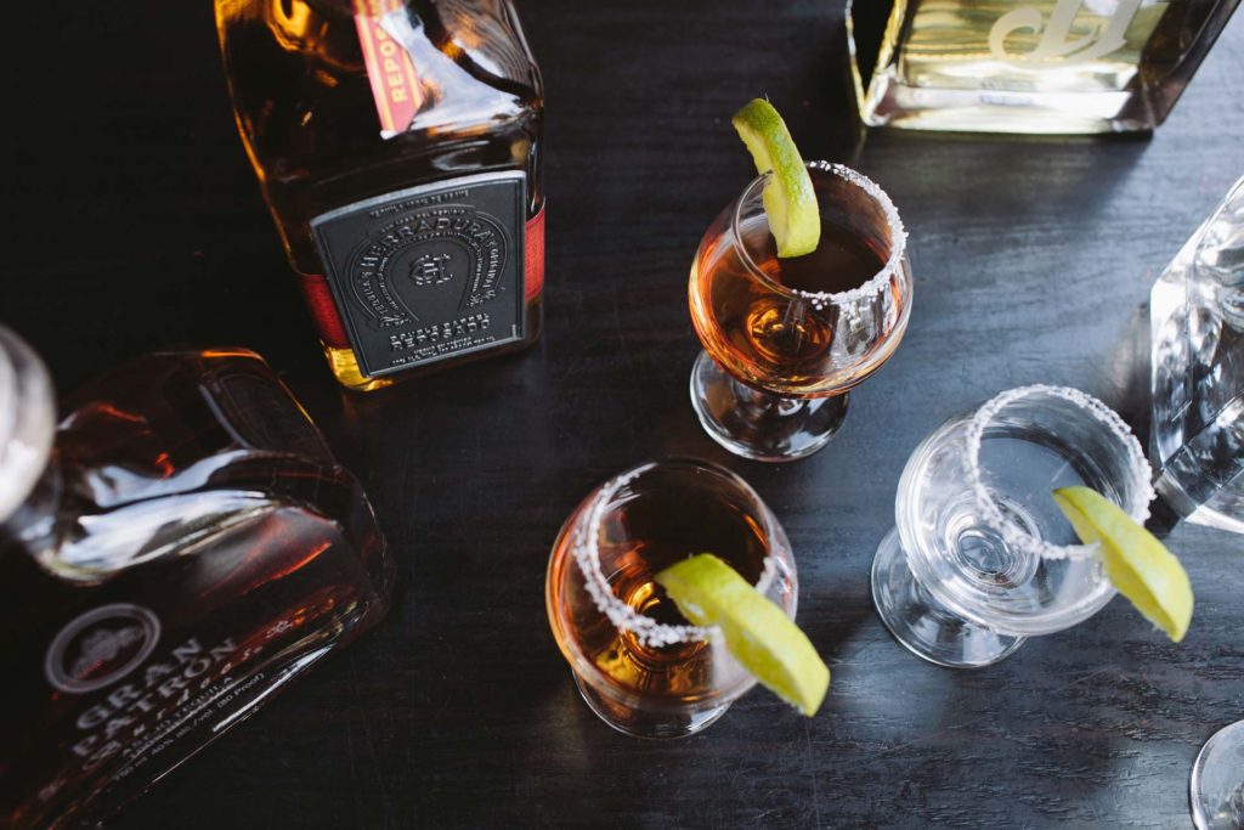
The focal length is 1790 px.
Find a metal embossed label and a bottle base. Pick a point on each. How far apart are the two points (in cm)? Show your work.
Metal embossed label: at (428, 270), depth ≈ 57.1 cm
Bottle base: at (999, 111), depth ≈ 66.1 cm
Difference in the image plane ≈ 21.2 cm
Depth difference = 66.1 - 57.1 = 9.0 cm
Straight-line distance = √(difference in the image plane² + depth difference²) = √(21.2² + 9.0²) = 23.0 cm
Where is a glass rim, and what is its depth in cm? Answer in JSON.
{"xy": [606, 592], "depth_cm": 50.9}
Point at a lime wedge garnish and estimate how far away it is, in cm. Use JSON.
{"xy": [748, 628], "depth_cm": 49.3}
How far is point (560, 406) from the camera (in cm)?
61.8
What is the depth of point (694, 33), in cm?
67.4
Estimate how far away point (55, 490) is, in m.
0.49
